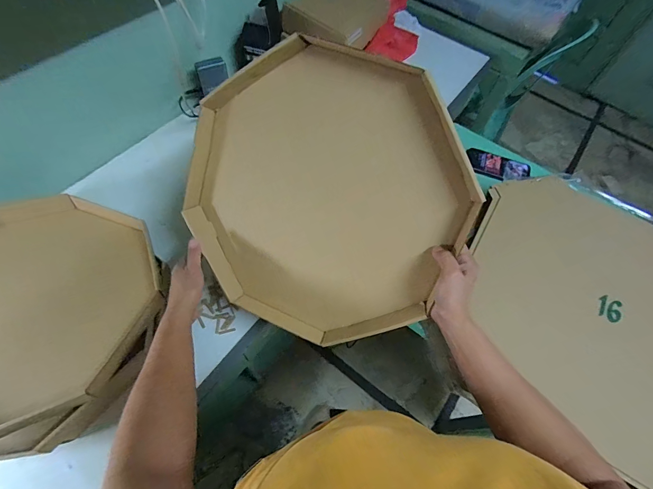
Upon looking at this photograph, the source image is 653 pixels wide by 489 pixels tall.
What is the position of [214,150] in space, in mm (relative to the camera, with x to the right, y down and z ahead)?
(-177, -148, 525)

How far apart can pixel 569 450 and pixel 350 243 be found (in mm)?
358

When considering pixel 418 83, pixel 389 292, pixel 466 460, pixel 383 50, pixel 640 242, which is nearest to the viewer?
pixel 466 460

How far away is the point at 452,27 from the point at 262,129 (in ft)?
3.660

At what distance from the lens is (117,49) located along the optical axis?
735 millimetres

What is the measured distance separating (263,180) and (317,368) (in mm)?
940

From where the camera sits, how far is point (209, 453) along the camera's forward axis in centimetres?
106.2

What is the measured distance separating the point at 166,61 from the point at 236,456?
118.5 centimetres

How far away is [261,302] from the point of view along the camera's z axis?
568 millimetres

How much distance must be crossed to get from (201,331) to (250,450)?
0.732 metres

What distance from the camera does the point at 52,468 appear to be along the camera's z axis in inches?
20.20

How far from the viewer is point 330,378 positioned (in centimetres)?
127.3

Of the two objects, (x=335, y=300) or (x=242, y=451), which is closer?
(x=335, y=300)

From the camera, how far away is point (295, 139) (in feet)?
1.682

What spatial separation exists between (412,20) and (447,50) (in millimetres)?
167

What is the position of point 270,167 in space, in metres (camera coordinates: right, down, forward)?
(-0.090, -0.124, 0.536)

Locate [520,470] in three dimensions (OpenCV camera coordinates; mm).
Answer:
(137, 160, 238)

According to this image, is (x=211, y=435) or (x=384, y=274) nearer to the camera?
(x=384, y=274)

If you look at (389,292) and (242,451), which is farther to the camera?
(242,451)

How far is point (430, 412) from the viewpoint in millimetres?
1183

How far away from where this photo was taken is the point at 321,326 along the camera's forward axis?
55.7 cm

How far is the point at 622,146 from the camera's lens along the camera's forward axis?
2.034 meters

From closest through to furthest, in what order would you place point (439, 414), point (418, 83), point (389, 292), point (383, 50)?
1. point (418, 83)
2. point (389, 292)
3. point (383, 50)
4. point (439, 414)
